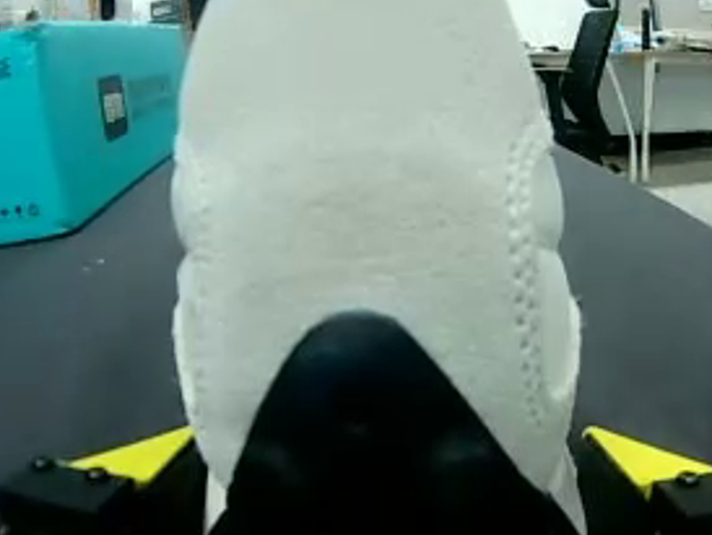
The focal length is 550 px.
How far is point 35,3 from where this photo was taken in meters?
2.822

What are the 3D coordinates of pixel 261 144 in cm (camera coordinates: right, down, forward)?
(-1.1, -1.5, 6.3)

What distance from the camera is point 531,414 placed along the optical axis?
0.067 meters

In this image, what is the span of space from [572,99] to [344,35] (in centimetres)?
237.0

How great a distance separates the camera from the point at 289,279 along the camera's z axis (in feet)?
0.212

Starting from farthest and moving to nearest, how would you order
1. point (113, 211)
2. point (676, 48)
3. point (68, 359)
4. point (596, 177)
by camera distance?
point (676, 48) > point (113, 211) > point (596, 177) > point (68, 359)

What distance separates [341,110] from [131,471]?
6.7 centimetres

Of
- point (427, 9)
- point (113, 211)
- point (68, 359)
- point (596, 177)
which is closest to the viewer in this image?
point (427, 9)

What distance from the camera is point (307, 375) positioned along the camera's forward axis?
0.209ft

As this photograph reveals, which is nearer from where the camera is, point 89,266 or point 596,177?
point 89,266

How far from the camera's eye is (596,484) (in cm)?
9.2

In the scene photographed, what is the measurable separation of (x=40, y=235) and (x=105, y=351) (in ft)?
0.688

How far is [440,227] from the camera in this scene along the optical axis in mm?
63

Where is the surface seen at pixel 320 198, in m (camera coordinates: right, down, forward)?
(-0.004, -0.008, 0.063)

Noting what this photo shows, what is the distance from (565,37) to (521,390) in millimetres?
3504

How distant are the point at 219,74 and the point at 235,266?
2.4cm

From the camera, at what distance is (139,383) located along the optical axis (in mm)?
186

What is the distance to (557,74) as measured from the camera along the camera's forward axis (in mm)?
2064

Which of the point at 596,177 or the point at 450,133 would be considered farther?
the point at 596,177

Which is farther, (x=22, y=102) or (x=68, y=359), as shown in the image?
(x=22, y=102)

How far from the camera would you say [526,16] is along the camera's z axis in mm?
2958

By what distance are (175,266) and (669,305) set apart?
0.796ft

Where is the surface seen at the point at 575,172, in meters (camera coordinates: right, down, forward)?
(0.163, -0.070, 0.380)
